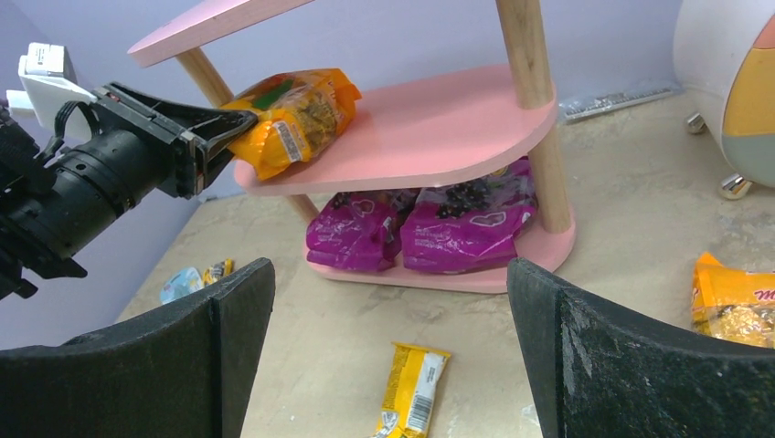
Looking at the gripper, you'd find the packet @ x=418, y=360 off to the right in this shot.
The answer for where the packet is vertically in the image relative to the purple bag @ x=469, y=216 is down.
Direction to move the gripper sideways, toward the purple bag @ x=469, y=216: right.
